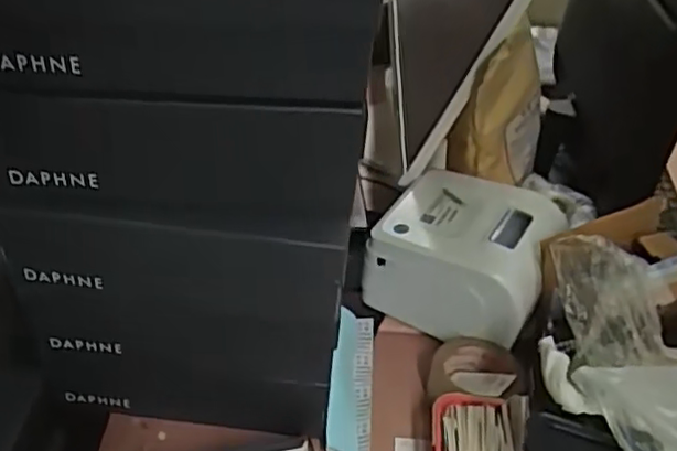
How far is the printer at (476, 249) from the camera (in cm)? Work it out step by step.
Endpoints: (372, 228), (539, 295)
Physical size ≈ 21.9 cm
Size in pixels = √((539 - 372)² + (295 - 228)²) = 180 px
Focal length ≈ 710 px
Distance = focal length × physical size / size in pixels = 710 × 21.9 / 180 = 86.4 cm
